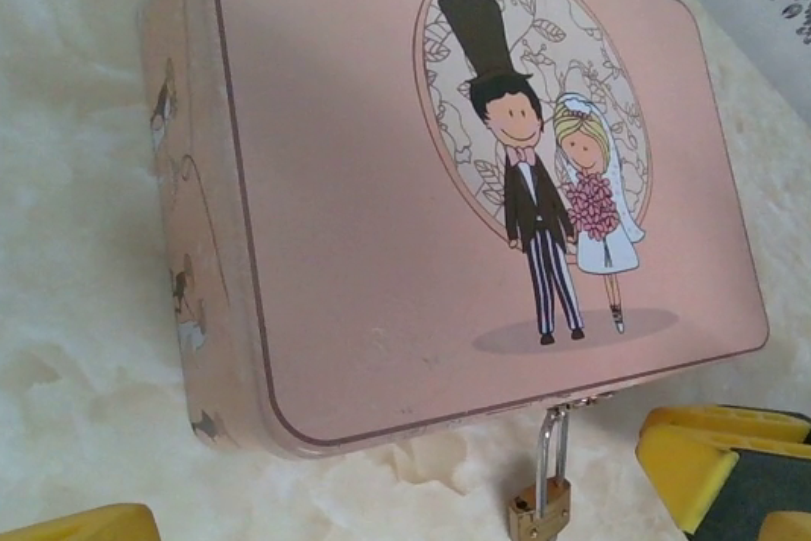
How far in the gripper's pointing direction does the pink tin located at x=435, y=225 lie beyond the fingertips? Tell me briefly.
4.0 in forward.
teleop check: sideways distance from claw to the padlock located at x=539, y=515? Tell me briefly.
About 1.5 in right, I think.
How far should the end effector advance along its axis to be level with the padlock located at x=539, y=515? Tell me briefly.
5.2 in.
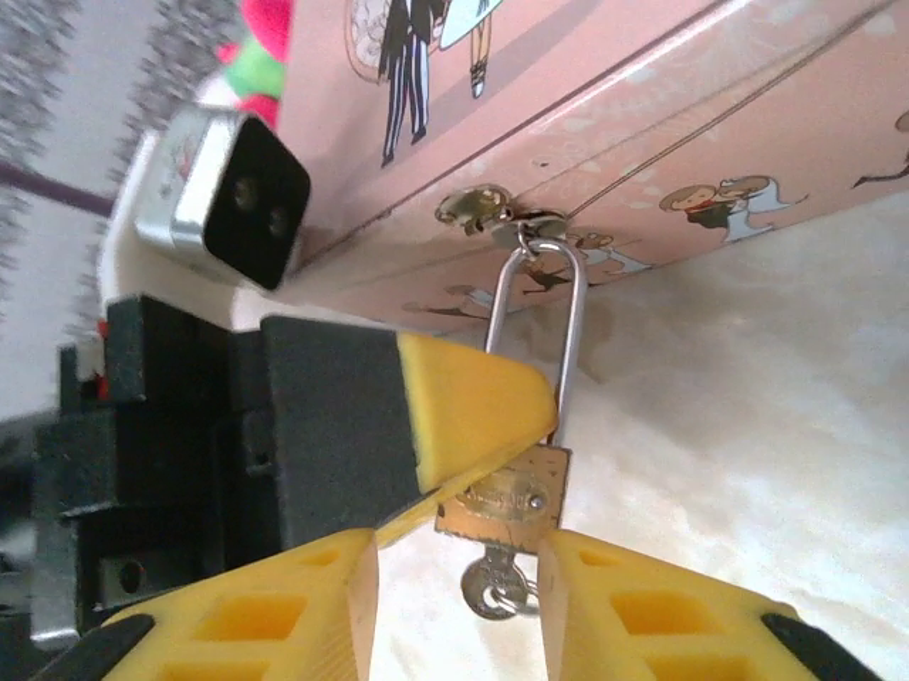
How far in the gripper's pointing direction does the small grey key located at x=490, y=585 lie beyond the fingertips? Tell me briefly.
1.0 in forward.
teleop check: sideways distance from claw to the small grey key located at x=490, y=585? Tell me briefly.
About 0.3 in right, I think.
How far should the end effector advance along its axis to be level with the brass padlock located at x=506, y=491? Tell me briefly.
1.3 in.
